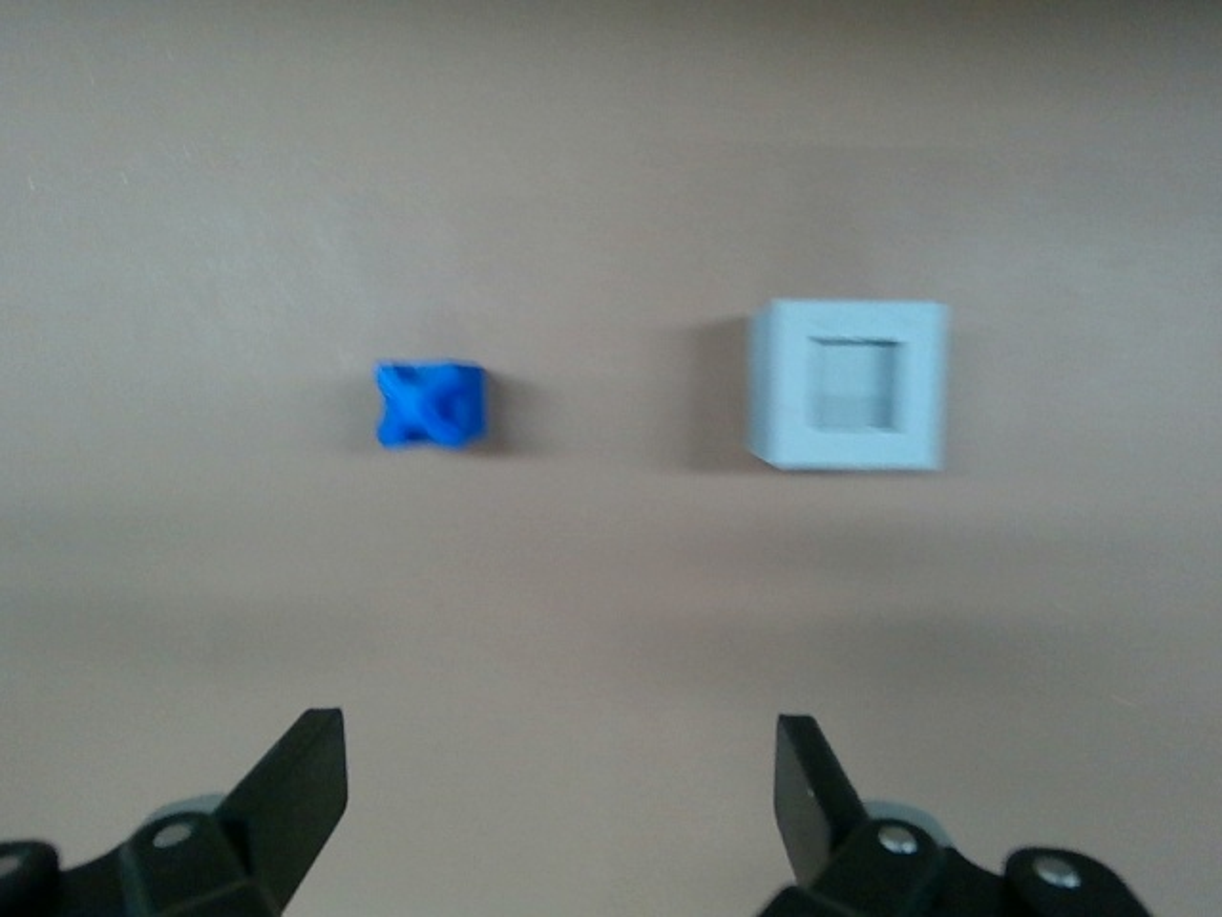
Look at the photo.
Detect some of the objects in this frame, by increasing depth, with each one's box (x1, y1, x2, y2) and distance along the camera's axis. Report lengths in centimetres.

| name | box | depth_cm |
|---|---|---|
| blue plastic cube | [374, 361, 487, 449] | 39.9 |
| light blue square block | [748, 300, 947, 470] | 41.2 |

